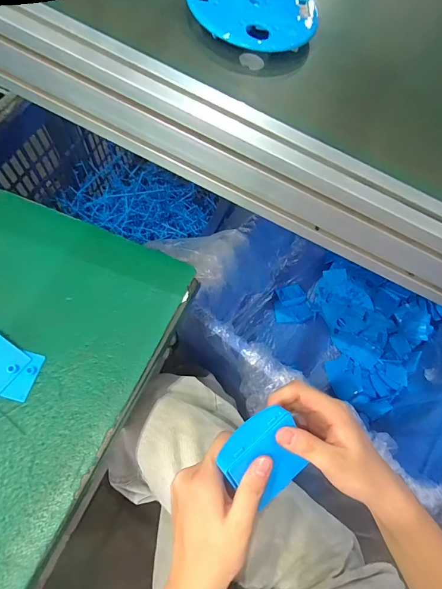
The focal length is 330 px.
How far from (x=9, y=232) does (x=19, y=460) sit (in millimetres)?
283

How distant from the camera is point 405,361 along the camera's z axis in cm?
82.1

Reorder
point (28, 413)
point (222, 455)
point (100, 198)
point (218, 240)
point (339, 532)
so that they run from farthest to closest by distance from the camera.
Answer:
point (100, 198) > point (218, 240) > point (339, 532) > point (28, 413) > point (222, 455)

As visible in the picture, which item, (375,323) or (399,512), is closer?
(399,512)

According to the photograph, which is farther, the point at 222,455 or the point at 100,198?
the point at 100,198

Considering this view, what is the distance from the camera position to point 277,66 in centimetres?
35.9

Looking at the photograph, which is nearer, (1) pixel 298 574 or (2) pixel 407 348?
(1) pixel 298 574

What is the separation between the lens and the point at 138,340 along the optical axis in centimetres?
38.9

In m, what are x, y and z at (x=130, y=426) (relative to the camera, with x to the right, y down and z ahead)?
(-0.117, 0.172, 0.420)

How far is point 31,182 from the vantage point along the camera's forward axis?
37.88 inches

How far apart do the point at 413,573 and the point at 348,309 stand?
0.658 meters

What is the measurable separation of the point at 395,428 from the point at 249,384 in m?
0.371

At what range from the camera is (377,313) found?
0.881 meters

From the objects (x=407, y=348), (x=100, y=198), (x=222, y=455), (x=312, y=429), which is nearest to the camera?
(x=222, y=455)

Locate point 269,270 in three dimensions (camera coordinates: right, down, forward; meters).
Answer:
(0.126, -0.057, 0.869)

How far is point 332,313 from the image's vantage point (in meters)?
0.871

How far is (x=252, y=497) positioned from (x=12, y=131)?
100.2 cm

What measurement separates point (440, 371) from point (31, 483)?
734 millimetres

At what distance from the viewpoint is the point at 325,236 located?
1.185 feet

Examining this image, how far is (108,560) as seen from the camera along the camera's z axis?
35.04 inches

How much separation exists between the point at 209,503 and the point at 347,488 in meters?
0.105

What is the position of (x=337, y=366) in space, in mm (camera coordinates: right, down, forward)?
(288, 181, 812)

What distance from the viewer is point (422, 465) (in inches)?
19.67
